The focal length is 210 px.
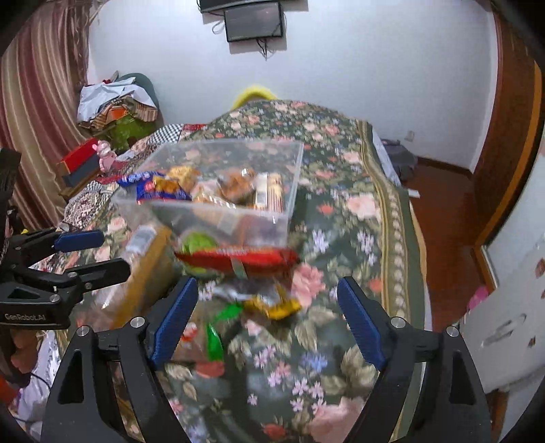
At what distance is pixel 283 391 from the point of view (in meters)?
0.15

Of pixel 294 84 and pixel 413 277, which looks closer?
pixel 413 277

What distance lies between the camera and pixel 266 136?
0.60 m

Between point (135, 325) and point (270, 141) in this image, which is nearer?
point (135, 325)

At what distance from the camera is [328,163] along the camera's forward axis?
48.3cm

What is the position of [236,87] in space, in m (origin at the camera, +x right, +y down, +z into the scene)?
(-0.228, -1.071, 1.361)

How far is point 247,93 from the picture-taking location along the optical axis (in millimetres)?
1388

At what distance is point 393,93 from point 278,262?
172.2 centimetres

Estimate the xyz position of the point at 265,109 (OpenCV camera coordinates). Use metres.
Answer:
(-0.002, -0.426, 0.689)

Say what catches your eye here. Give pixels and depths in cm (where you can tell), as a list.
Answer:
- red biscuit packet [238,258]: 15.6 cm
- clear plastic bin [238,218]
- floral-covered table [340,211]: 27.9 cm

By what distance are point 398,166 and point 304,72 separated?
947 mm

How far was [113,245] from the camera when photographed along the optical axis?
27.8 centimetres

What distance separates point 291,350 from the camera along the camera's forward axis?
0.17 m

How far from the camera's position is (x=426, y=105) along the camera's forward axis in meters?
1.11

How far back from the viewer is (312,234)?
0.880 feet

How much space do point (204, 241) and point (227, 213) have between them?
0.159ft

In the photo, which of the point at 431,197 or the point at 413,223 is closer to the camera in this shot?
the point at 413,223

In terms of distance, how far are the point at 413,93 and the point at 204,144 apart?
170.1cm
